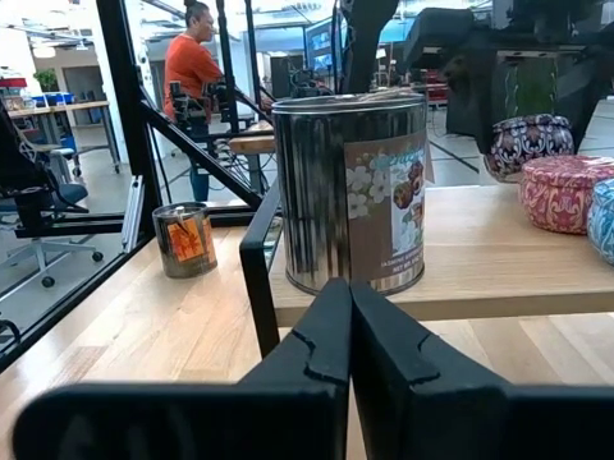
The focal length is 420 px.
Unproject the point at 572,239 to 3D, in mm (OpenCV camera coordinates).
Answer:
(156, 6, 240)

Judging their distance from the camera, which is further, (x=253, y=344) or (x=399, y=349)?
(x=253, y=344)

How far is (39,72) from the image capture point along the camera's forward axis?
159.82 inches

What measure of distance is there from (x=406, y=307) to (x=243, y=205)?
62.7 centimetres

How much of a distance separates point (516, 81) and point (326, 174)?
0.787 feet

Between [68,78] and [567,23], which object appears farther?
[68,78]

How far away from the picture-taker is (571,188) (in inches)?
9.55

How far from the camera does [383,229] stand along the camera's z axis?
184 millimetres

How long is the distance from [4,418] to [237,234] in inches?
17.24

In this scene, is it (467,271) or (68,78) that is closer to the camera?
(467,271)

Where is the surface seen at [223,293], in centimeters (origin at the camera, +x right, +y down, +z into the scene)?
(-10.6, 8.0, 52.8)

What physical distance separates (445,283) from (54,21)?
5.057 meters

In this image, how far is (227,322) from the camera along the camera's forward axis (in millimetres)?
460

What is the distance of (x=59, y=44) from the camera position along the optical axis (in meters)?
4.147

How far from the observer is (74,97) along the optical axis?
14.241 ft

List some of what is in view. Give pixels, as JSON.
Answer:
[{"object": "person", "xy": [196, 58]}]

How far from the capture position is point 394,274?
194mm

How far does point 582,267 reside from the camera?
0.206 meters
